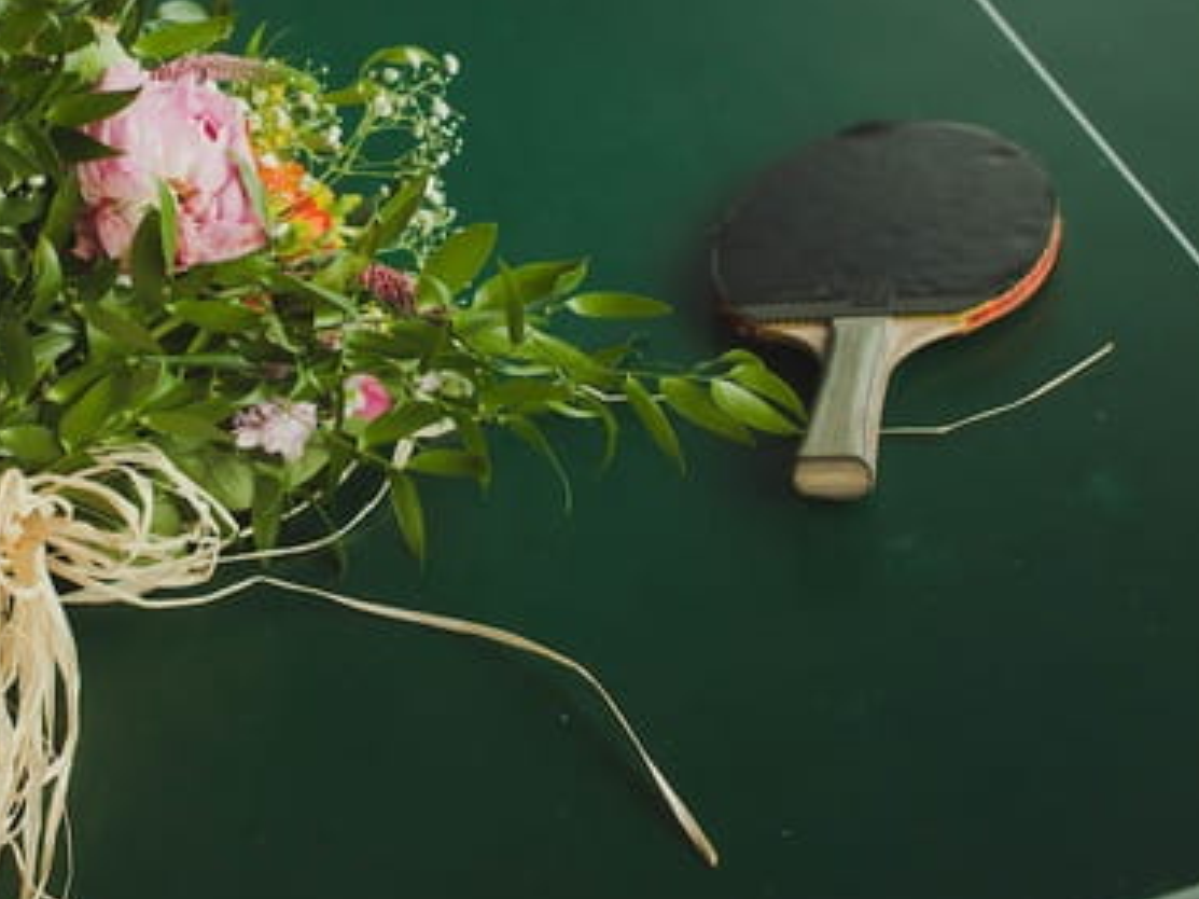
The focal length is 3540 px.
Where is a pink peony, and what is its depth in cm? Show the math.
Position in the image: (176, 160)
Edge pixels: (127, 59), (205, 263)
Size in the image = sqrt((205 - 127)^2 + (263 - 59)^2) = 218 px
Real size ≈ 8.8 cm
Depth = focal length * real size / size in the image = 3540 * 8.8 / 218 = 142.9 cm
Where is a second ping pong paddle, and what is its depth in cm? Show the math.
Position in the image: (880, 266)
Edge pixels: (793, 480), (997, 134)
Size in the image = sqrt((997 - 793)^2 + (480 - 134)^2) = 402 px
Real size ≈ 17.7 cm
Depth = focal length * real size / size in the image = 3540 * 17.7 / 402 = 155.9 cm
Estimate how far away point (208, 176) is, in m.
1.43
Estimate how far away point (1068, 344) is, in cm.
152.9
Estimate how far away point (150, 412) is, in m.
1.49
